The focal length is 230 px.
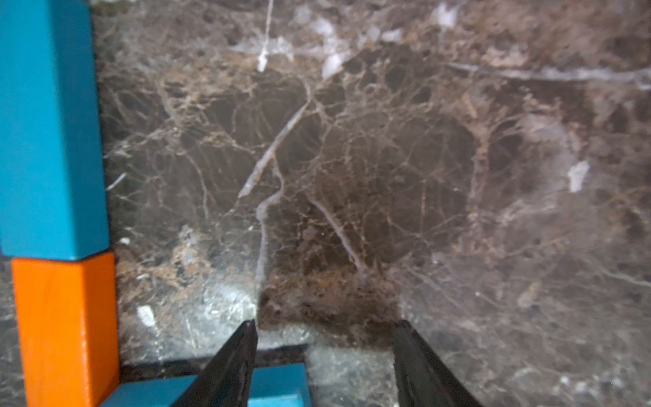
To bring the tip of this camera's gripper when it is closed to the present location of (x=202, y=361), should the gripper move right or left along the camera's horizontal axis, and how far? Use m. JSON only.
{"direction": "left", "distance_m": 0.057}

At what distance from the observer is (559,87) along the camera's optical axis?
85 millimetres

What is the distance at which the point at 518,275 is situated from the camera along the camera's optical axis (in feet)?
0.312

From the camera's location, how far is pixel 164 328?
0.343 feet

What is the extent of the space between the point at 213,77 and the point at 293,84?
0.031m

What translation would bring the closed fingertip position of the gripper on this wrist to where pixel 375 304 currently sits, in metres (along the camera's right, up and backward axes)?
(0.022, 0.010, -0.004)

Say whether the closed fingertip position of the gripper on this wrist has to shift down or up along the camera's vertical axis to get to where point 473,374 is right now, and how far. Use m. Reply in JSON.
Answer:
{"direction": "down", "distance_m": 0.021}

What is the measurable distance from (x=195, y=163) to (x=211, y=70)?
3.5cm

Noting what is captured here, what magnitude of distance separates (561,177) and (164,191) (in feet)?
0.525

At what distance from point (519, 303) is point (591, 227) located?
39mm

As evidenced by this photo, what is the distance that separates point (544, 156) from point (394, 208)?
0.196ft

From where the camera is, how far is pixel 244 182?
94 millimetres

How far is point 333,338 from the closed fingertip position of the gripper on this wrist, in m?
0.010

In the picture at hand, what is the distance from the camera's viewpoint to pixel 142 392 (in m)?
0.101

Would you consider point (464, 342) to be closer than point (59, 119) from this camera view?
No

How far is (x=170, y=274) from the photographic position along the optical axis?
0.101 meters

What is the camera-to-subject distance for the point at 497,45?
8.3 cm

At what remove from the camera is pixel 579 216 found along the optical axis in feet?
0.298

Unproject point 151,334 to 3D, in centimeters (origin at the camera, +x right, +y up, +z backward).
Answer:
(-8.0, -5.6, -10.5)

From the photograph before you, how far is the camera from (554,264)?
0.094m

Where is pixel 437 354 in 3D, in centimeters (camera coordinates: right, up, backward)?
(5.1, -6.2, -10.2)

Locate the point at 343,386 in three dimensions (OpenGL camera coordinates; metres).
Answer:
(0.010, -0.079, -0.106)
